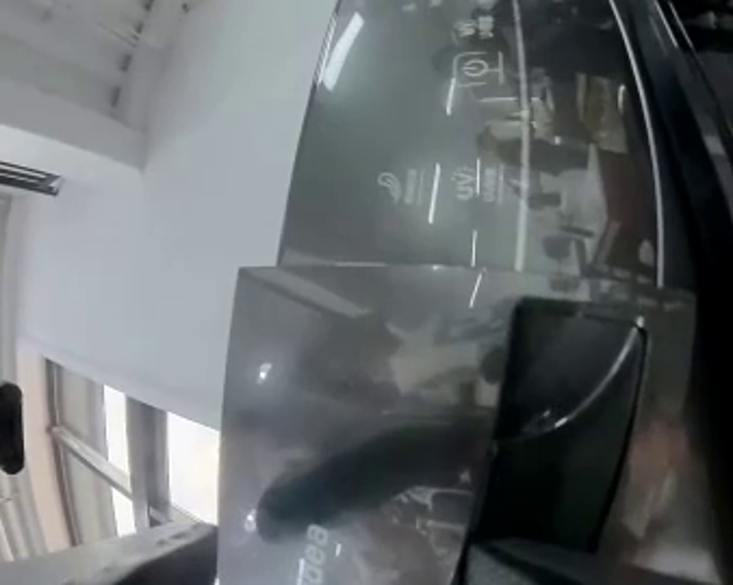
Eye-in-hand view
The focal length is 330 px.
Between the spot at (254, 152) and the spot at (53, 386), which is nearer the lens?
=> spot at (254, 152)
What's the 3D distance the spot at (98, 289) to the spot at (254, 152) (meters)? Number only.
=> 1.21
Looking at this photo, is the spot at (42, 267) farther from the camera than the spot at (92, 375)?
=> yep
What's the distance from my viewpoint to the spot at (217, 183) (meters)? Number only.
=> 1.24
When you look at this picture and think about how far things are from the camera, which would you say is nearer, the spot at (98, 289) or the spot at (207, 235)?
=> spot at (207, 235)
How far off is the spot at (53, 386) from the spot at (217, 183) (meters)? Number only.
=> 2.96
